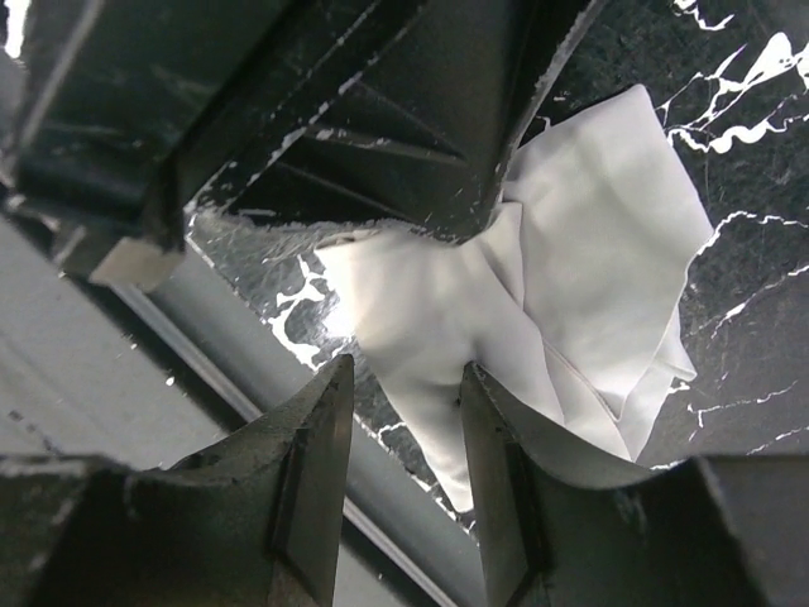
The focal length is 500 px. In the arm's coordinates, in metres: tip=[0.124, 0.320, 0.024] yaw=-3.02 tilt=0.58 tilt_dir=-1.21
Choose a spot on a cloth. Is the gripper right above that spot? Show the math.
Cloth: at (560, 297)
Going straight down, the gripper lands at: (404, 371)
Offset right in the image ≈ 0.045 m
Offset up in the image ≈ 0.023 m
Image right, in the arm's axes = (cos(yaw), sin(yaw)) = (cos(-3.02), sin(-3.02)) = (-0.993, -0.121)
Image up, in the arm's axes = (-sin(yaw), cos(yaw)) = (0.121, -0.993)
Move = offset right × image right + offset up × image up = 0.045 × (-0.993, -0.121) + 0.023 × (0.121, -0.993) = (-0.042, -0.028) m
New position = tip + move = (0.124, 0.320) + (-0.042, -0.028) = (0.082, 0.292) m
Distance to move = √((-0.042)² + (-0.028)²) = 0.050 m
Lined up (within 0.02 m)? 0.050 ≥ 0.02, so no
